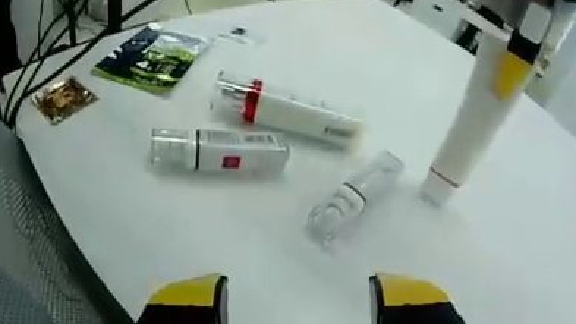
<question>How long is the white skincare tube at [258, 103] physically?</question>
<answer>about 16.2 centimeters</answer>
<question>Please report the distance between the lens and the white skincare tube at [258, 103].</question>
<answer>about 31.6 centimeters</answer>
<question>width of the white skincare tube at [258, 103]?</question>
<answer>about 3.7 centimeters</answer>
